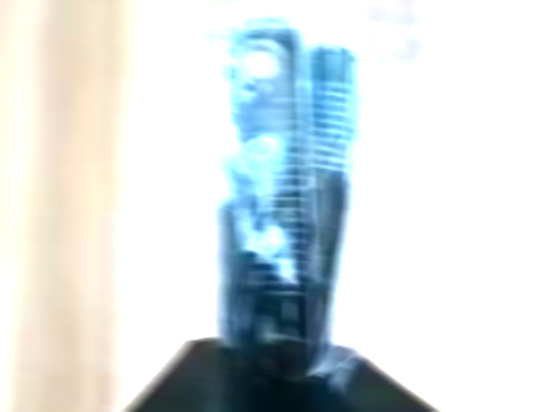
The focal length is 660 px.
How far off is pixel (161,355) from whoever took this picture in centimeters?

Around 23.1 cm.

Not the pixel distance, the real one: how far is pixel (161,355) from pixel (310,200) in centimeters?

It comes to 15.5 cm.

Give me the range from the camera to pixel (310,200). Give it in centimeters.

Somewhere near 9.4 cm.

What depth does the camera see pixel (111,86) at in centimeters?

It's about 25.4 cm away.

